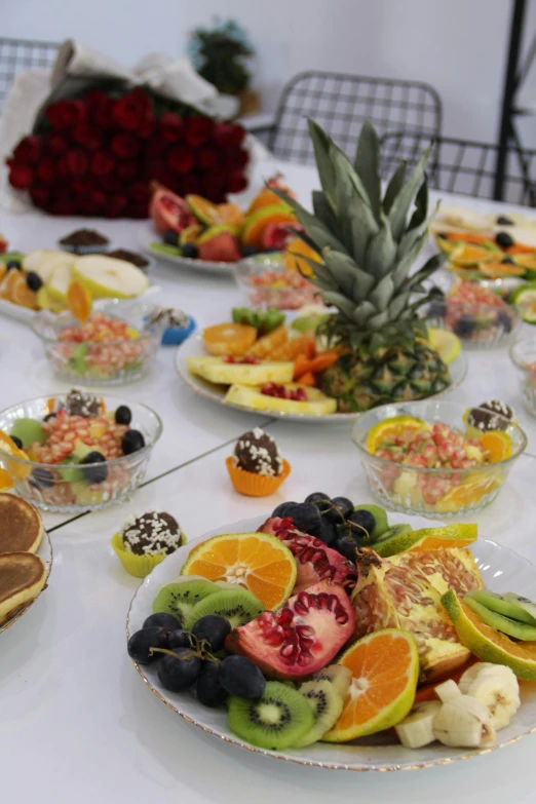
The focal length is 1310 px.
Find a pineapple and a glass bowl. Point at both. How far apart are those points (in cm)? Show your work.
Pineapple: pixel (372, 274), depth ≈ 114.1 cm
Glass bowl: pixel (432, 481), depth ≈ 103.4 cm
Difference across the image ≈ 17.8 cm
Depth difference = 114.1 − 103.4 = 10.7 cm
Distance = √(difference across the image² + depth difference²) = √(17.8² + 10.7²) = 20.8 cm
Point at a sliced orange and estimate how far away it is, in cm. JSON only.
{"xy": [246, 565], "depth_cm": 91.1}
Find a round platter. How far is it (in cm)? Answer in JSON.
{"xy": [300, 417], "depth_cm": 115.5}
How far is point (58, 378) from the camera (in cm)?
128.6
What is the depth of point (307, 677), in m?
0.83
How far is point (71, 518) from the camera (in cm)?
104.7
